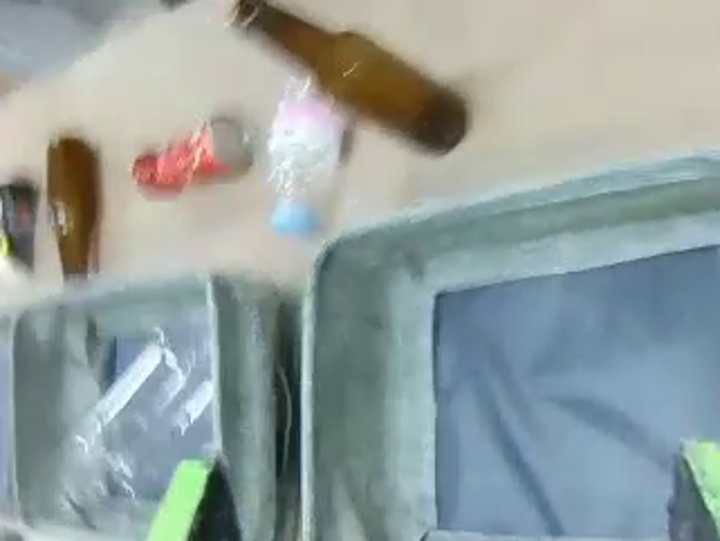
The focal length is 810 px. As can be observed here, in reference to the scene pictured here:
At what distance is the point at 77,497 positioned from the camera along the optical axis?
73.8 centimetres

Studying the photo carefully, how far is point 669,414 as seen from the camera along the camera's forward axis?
428 millimetres

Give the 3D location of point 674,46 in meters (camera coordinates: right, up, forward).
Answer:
(0.196, 0.142, 0.473)

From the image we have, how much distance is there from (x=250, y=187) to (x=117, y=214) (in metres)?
0.212

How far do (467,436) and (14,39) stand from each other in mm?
1912

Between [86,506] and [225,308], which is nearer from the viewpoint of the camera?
[225,308]

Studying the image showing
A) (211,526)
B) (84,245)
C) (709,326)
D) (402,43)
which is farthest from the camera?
(84,245)

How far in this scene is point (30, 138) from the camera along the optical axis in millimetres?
1038

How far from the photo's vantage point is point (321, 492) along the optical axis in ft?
1.602

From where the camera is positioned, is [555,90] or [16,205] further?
[16,205]

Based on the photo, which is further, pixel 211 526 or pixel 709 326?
pixel 709 326

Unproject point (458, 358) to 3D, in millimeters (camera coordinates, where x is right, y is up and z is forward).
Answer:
(64, -57, 526)

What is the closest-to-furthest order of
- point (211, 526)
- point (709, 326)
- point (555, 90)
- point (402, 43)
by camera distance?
point (211, 526) < point (709, 326) < point (555, 90) < point (402, 43)

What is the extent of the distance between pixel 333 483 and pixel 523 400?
0.425 feet

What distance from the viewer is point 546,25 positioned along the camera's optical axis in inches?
21.23

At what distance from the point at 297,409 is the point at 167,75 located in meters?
0.422

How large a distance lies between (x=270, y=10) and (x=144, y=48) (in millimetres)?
489

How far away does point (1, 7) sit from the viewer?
191.3 centimetres

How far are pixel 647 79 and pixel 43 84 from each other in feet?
2.786

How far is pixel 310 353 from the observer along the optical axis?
502mm

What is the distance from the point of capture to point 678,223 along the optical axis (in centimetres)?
43.9

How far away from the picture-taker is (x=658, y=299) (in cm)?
44.4

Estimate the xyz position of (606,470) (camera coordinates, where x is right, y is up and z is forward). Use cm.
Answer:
(14.1, -11.6, 44.7)
